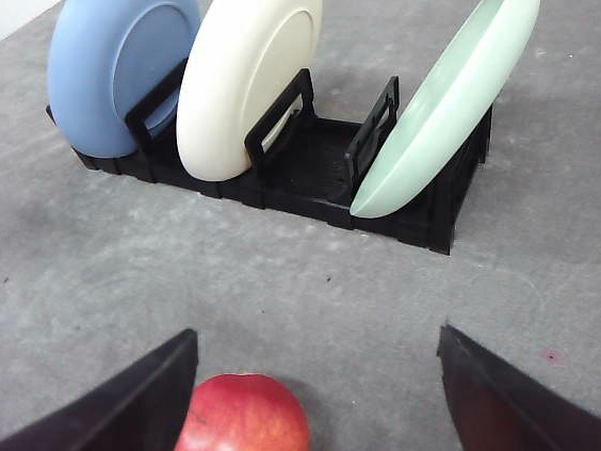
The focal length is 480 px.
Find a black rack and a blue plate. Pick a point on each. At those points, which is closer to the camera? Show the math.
Black rack: at (311, 173), depth: about 44.5 cm
Blue plate: at (127, 27), depth: about 39.0 cm
Comparison: 39.0 < 44.5
Answer: blue plate
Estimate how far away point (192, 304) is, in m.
0.379
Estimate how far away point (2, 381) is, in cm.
36.6
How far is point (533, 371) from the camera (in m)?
0.296
